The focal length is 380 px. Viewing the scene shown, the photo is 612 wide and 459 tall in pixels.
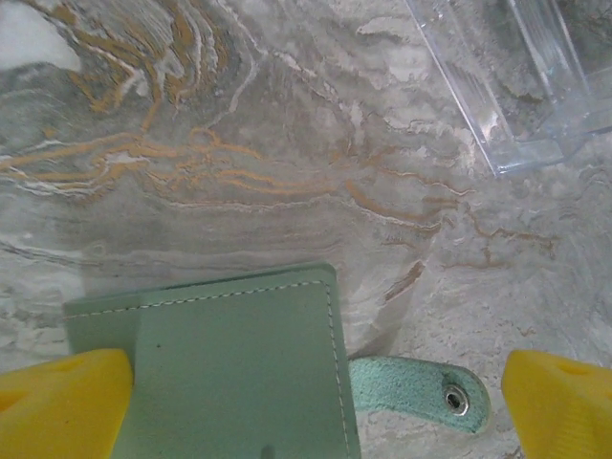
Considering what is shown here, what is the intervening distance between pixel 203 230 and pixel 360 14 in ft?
0.341

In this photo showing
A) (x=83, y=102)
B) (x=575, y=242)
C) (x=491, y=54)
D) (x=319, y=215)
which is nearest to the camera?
(x=83, y=102)

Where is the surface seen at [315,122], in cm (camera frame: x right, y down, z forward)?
(0.2, -3.9, 13.8)

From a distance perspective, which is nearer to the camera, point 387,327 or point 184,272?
point 184,272

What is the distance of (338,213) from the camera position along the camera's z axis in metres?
0.144

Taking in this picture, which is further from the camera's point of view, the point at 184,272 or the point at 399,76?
the point at 399,76

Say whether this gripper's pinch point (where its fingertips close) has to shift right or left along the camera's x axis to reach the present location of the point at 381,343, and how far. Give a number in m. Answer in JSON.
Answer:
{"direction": "right", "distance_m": 0.028}

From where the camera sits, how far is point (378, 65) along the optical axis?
0.495 feet

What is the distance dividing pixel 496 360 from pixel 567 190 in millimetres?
106

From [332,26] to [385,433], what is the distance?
0.165 meters

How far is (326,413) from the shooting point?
107mm

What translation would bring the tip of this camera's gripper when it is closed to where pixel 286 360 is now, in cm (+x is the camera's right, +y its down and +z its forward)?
(-0.8, 0.1, 1.1)

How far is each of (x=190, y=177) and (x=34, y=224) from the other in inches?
1.72

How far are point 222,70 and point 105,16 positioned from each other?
0.035 metres

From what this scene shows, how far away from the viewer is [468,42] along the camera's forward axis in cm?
17.4

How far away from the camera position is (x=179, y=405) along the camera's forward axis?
0.318ft

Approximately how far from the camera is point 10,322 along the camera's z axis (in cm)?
9.8

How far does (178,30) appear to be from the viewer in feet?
0.380

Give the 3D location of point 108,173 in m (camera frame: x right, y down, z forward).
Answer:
(-0.059, -0.016, 0.108)

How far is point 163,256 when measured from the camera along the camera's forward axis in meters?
0.115

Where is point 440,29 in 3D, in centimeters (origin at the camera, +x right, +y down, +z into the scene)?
(5.8, -9.0, 16.6)

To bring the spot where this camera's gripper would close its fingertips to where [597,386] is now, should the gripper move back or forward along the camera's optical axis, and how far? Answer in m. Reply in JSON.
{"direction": "back", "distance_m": 0.023}

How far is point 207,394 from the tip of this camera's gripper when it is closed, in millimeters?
30

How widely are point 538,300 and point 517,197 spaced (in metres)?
0.059

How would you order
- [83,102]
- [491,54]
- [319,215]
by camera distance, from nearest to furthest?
[83,102] → [319,215] → [491,54]

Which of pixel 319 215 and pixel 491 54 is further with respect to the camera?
pixel 491 54

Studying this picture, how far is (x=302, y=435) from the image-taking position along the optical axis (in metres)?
0.105
